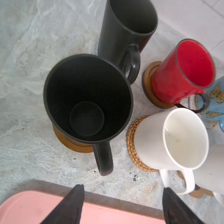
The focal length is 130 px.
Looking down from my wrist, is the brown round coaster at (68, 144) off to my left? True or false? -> True
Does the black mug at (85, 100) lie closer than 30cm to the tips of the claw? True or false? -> True
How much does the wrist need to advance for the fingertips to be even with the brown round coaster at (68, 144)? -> 0.105m
